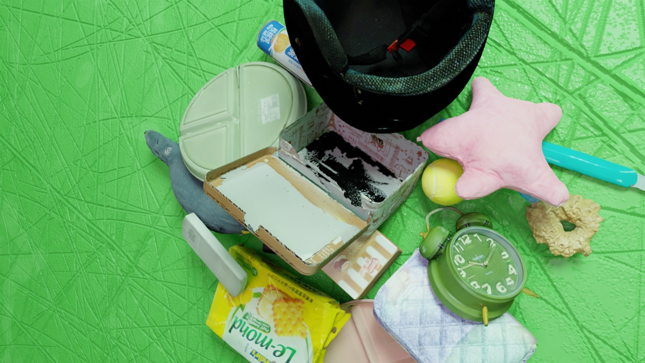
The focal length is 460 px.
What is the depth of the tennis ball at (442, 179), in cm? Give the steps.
Opposite edges: (442, 158), (442, 205)
True size ≈ 6.5 cm
Size in pixels = 205 - 158 = 47 px
Distance = focal length × true size / size in pixels = 460 × 6.5 / 47 = 63.6 cm
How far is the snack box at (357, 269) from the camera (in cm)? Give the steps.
Opposite edges: (386, 236), (339, 287)
True size ≈ 10.0 cm
Size in pixels = √((386 - 339)² + (287 - 236)²) = 69 px
Distance = focal length × true size / size in pixels = 460 × 10.0 / 69 = 66.7 cm
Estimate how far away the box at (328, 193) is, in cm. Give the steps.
Opposite edges: (280, 258), (402, 136)
True size ≈ 22.6 cm
Size in pixels = √((402 - 280)² + (258 - 136)²) = 173 px
Distance = focal length × true size / size in pixels = 460 × 22.6 / 173 = 60.1 cm
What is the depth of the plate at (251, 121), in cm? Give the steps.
Opposite edges: (179, 145), (302, 84)
True size ≈ 21.9 cm
Size in pixels = √((302 - 179)² + (145 - 84)²) = 137 px
Distance = focal length × true size / size in pixels = 460 × 21.9 / 137 = 73.5 cm
